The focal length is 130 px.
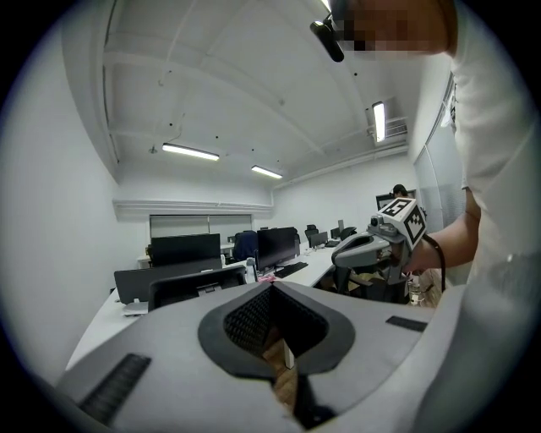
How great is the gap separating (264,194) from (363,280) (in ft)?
16.614

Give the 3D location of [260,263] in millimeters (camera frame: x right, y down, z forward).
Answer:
(-113, 474, 1241)

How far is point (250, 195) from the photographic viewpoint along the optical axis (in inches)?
203.39

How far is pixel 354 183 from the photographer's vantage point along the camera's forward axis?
3.731m

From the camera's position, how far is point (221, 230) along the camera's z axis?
4.713m

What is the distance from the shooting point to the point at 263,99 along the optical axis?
6.444 feet

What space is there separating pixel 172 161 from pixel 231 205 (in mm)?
2442

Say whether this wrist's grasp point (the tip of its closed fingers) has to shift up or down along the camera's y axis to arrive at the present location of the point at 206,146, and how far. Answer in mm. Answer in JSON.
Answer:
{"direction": "up", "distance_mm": 2053}

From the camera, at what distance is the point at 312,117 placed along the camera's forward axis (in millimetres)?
2566

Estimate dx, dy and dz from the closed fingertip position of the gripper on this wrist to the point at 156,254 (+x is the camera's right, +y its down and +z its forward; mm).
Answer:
(-989, 265, 732)

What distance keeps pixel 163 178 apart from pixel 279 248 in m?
4.036

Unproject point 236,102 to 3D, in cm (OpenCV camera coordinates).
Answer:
(-71.1, -228.2, 198.2)

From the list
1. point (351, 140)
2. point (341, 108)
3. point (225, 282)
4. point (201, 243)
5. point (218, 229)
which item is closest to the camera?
point (225, 282)

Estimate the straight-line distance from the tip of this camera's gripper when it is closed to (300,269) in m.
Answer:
1.395

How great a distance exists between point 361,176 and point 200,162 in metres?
5.342

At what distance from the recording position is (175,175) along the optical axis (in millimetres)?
3316

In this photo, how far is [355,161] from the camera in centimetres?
336.9

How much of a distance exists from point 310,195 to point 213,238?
4238 millimetres

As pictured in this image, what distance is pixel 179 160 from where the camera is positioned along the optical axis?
332.5cm

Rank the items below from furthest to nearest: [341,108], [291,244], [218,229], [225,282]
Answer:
[218,229] → [341,108] → [291,244] → [225,282]

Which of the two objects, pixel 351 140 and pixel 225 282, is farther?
pixel 351 140

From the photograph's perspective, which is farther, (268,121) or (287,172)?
(287,172)

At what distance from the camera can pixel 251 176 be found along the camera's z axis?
5253 millimetres

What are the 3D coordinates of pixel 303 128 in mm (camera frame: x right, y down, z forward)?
(835, -2364, 2966)

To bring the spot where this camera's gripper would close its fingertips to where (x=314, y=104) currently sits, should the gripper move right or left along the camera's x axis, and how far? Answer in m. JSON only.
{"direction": "right", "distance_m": 0.921}

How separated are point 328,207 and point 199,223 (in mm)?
4659
